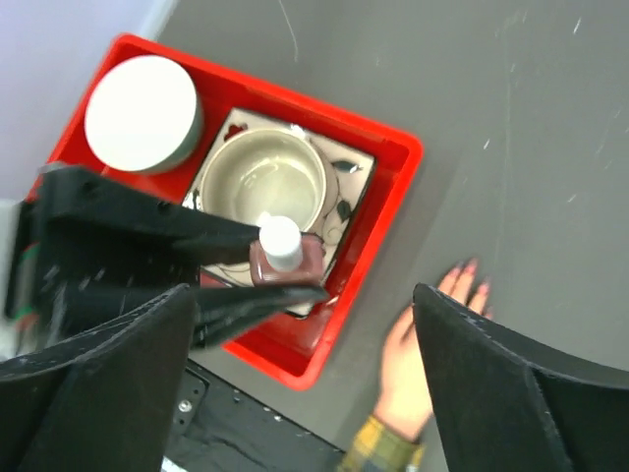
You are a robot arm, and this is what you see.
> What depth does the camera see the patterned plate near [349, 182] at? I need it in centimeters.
Roughly 46.0 centimetres.
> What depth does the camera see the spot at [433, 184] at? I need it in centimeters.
Roughly 47.2 centimetres.
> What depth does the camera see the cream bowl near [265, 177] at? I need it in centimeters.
Roughly 47.7 centimetres.
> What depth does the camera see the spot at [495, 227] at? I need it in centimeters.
Roughly 44.9 centimetres.
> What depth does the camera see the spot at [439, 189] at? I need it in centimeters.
Roughly 47.0 centimetres.
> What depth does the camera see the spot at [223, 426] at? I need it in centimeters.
Roughly 46.7 centimetres.
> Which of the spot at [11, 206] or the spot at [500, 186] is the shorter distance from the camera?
The spot at [11, 206].
